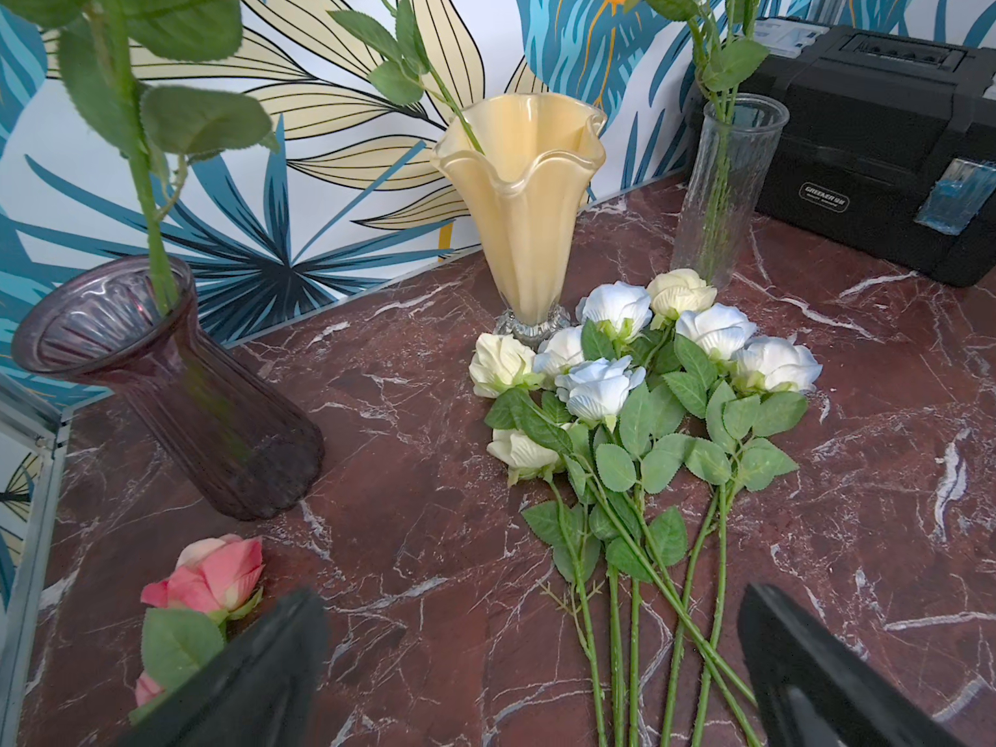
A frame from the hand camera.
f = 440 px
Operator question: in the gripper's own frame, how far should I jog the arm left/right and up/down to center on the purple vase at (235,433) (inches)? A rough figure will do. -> left by 9 inches, down by 5 inches
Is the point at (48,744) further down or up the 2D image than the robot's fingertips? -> down
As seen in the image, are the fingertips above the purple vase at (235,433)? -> no
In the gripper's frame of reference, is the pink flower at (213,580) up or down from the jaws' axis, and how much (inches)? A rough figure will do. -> down by 8 inches
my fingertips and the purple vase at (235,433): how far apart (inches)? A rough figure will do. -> 13 inches
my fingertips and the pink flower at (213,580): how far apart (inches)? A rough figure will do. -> 14 inches
